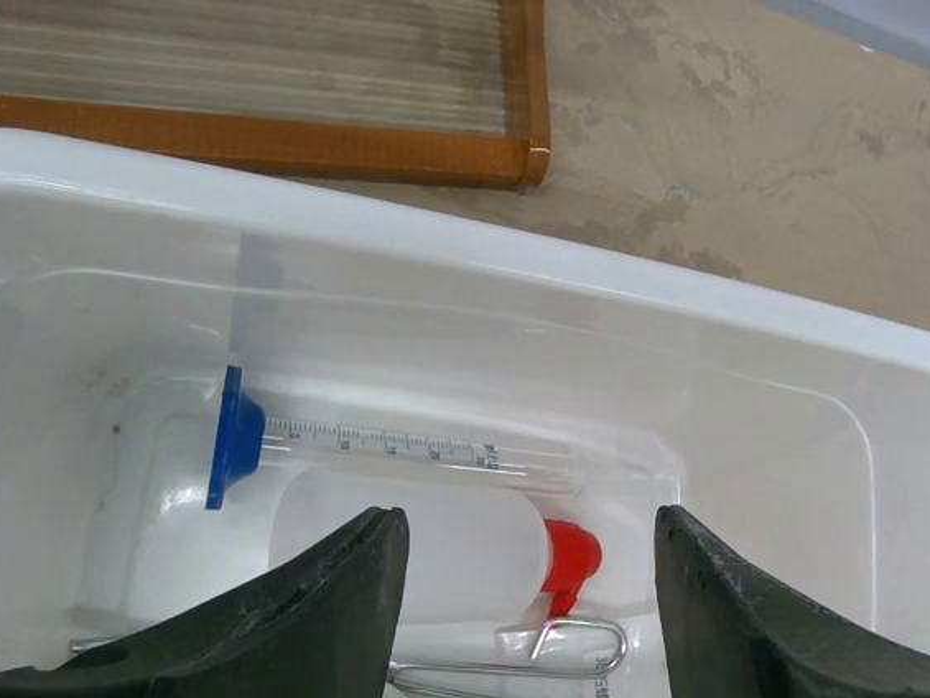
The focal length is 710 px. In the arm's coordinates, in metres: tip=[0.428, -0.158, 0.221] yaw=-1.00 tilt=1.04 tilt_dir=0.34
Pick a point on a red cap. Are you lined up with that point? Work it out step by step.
Red cap: pixel (576, 552)
Where the gripper would land if lowered vertically: (389, 514)
Error right in the image ≈ 0.084 m
Error up in the image ≈ -0.017 m
Image right, in the arm's axes = (cos(yaw), sin(yaw)) = (cos(-1.00), sin(-1.00)) = (0.540, -0.841)
Image up, in the arm's axes = (-sin(yaw), cos(yaw)) = (0.841, 0.540)
Move = error right × image right + error up × image up = 0.084 × (0.540, -0.841) + (-0.017) × (0.841, 0.540) = (0.031, -0.080) m
Target = tip + move = (0.428, -0.158) + (0.031, -0.080) = (0.459, -0.238) m
Distance to move = √(0.031² + (-0.080)²) = 0.086 m
Lined up (within 0.02 m)? 0.086 ≥ 0.02, so no
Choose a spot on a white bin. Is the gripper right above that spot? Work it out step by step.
White bin: pixel (81, 270)
Where the gripper would land if lowered vertically: (389, 514)
Error right in the image ≈ -0.101 m
Error up in the image ≈ 0.063 m
Image right, in the arm's axes = (cos(yaw), sin(yaw)) = (cos(-1.00), sin(-1.00)) = (0.540, -0.841)
Image up, in the arm's axes = (-sin(yaw), cos(yaw)) = (0.841, 0.540)
Move = error right × image right + error up × image up = -0.101 × (0.540, -0.841) + 0.063 × (0.841, 0.540) = (-0.002, 0.119) m
Target = tip + move = (0.428, -0.158) + (-0.002, 0.119) = (0.426, -0.039) m
Distance to move = √((-0.002)² + 0.119²) = 0.119 m
Lined up (within 0.02 m)? 0.119 ≥ 0.02, so no
